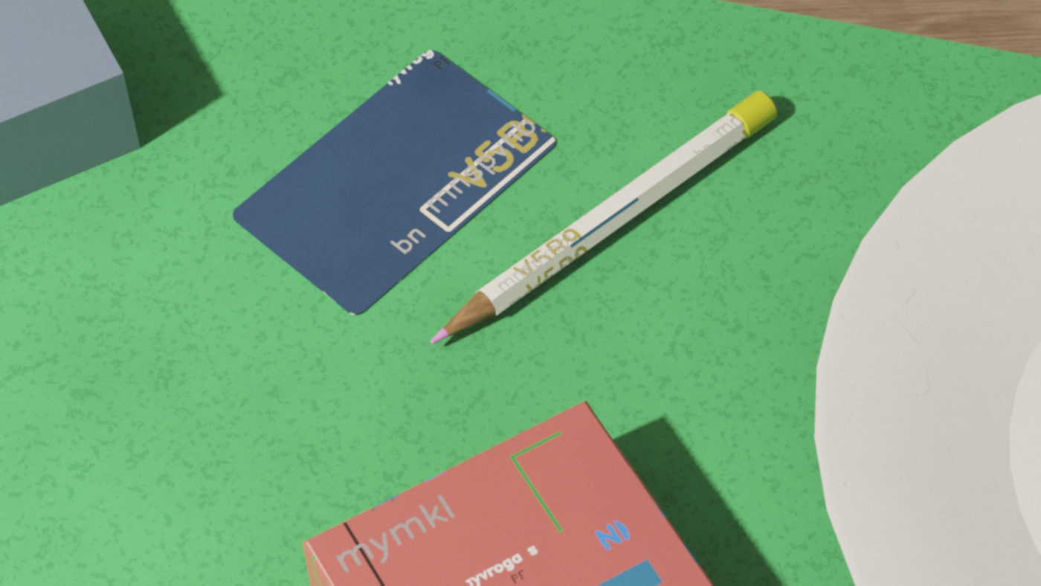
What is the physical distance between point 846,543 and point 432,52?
216 mm

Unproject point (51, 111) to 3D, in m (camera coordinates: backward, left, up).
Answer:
(-0.784, 0.136, 0.053)

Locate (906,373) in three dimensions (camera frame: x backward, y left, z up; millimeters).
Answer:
(-750, -107, -22)

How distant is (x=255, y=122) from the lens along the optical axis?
821 mm

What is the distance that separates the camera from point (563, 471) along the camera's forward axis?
71.9 cm

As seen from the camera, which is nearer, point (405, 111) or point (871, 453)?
point (871, 453)

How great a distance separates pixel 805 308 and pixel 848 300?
0.03 metres

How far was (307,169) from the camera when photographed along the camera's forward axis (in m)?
0.81

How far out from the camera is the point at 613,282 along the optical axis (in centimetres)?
78.6

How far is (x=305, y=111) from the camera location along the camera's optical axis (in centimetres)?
82.3

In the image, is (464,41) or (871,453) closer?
(871,453)

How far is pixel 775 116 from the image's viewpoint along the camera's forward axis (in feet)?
2.66

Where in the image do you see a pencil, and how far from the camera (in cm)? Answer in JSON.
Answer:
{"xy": [613, 213], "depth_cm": 78.8}

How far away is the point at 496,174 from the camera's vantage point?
80.7cm

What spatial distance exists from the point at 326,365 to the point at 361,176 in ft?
0.22

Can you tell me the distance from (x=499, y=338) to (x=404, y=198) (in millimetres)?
57

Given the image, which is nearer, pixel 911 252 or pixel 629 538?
pixel 629 538

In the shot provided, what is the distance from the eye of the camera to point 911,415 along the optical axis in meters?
0.74
